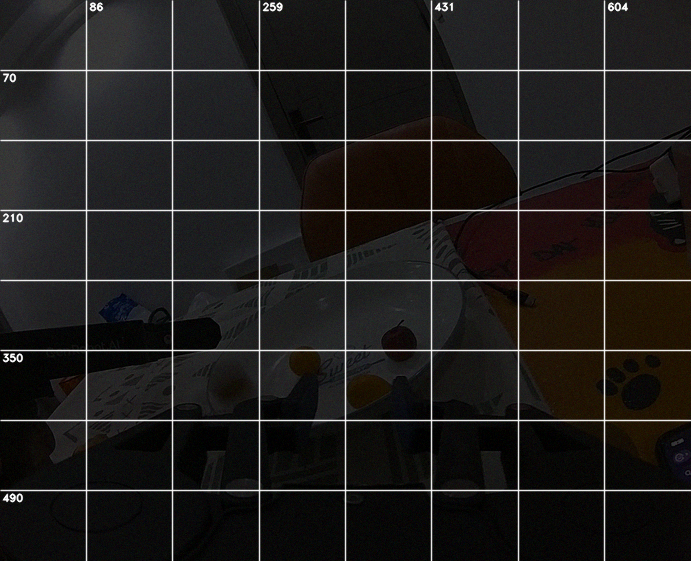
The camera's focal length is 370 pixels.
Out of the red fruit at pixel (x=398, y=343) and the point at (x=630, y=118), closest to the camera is the red fruit at pixel (x=398, y=343).
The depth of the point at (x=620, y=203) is 355 millimeters.
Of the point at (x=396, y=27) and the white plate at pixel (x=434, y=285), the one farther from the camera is the point at (x=396, y=27).
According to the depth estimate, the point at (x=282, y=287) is 530 millimeters from the camera.
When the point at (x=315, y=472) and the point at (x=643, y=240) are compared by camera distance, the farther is the point at (x=643, y=240).
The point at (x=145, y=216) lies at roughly 1788 millimeters from the camera.
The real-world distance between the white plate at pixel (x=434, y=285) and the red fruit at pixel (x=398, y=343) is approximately 61 millimeters.
